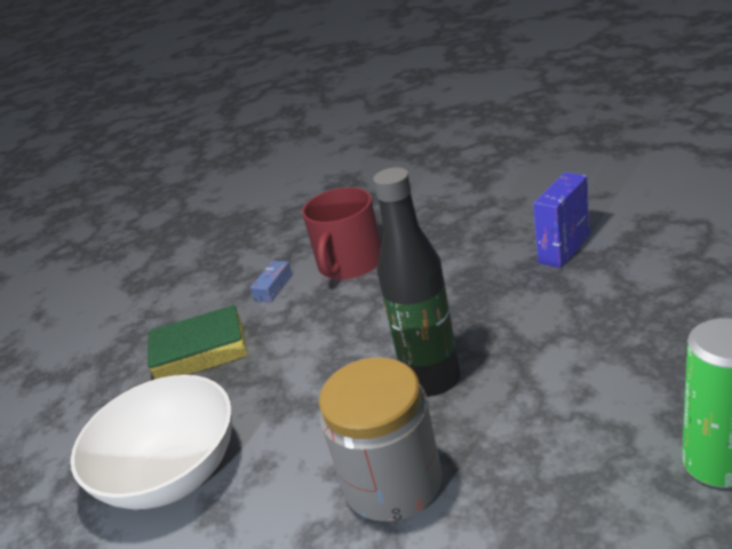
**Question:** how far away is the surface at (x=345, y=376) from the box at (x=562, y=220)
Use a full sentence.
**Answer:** The segment joining the box at (x=562, y=220) and the surface at (x=345, y=376) has a length of 0.362 m.

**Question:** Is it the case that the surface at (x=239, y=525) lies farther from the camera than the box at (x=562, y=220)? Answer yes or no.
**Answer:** no

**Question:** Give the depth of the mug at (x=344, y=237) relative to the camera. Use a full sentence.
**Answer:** Relative to the camera, the mug at (x=344, y=237) sits at a depth of 0.903 m.

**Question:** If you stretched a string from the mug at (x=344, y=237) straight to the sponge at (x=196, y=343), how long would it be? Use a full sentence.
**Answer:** The distance of the mug at (x=344, y=237) from the sponge at (x=196, y=343) is about 0.219 m.

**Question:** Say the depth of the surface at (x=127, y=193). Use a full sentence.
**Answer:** The photo places the surface at (x=127, y=193) at a depth of 1.307 m.

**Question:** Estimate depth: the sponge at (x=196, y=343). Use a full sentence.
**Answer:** The estimated depth of the sponge at (x=196, y=343) from the camera is 0.834 m.

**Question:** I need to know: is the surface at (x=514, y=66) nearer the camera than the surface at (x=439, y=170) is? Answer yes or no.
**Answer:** no

